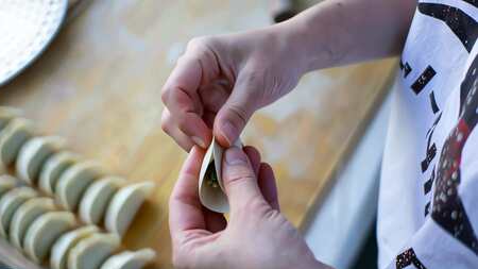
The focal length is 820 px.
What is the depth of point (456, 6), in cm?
63.9
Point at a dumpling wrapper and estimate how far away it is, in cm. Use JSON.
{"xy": [208, 189], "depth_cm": 69.2}
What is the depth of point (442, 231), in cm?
58.7
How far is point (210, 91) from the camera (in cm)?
75.8
